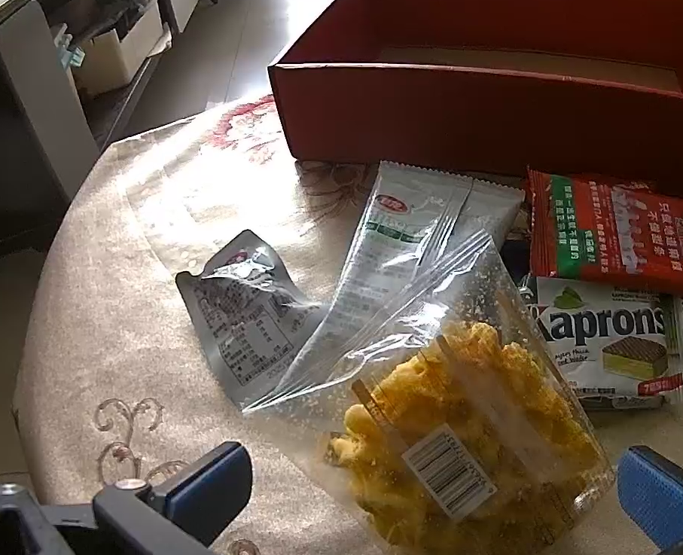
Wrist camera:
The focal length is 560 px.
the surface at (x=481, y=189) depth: 10 inches
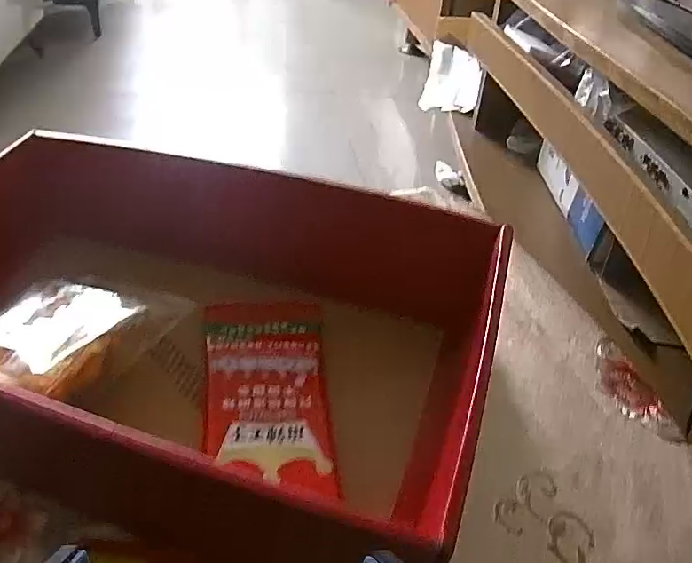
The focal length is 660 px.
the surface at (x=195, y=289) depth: 14 inches
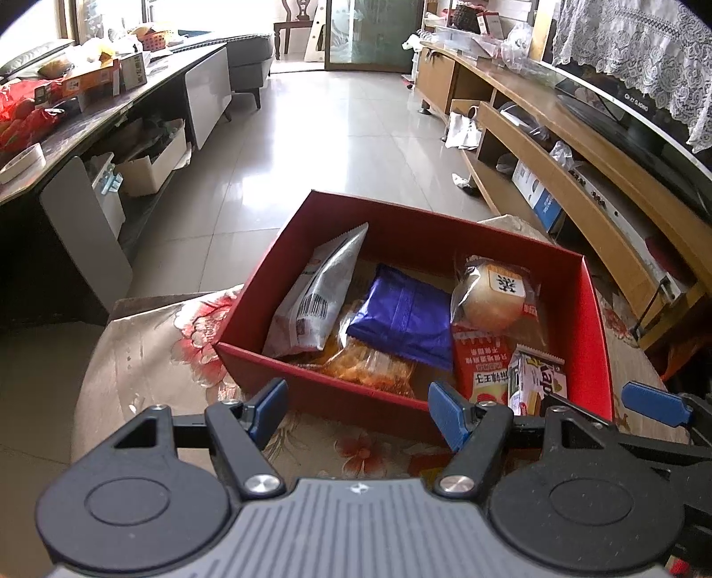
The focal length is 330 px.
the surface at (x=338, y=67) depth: 79 inches
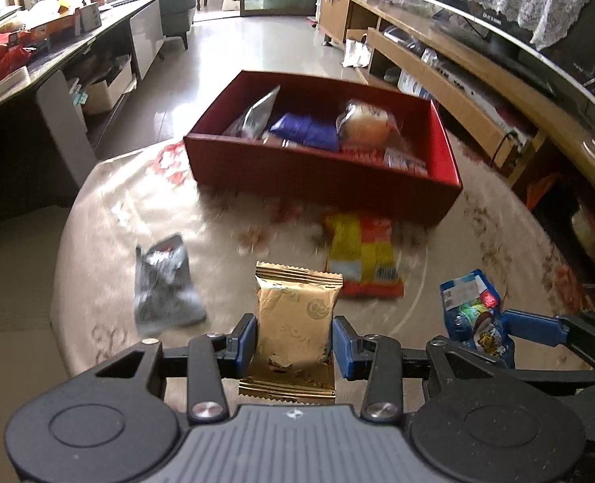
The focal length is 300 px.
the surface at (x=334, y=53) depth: 56 inches
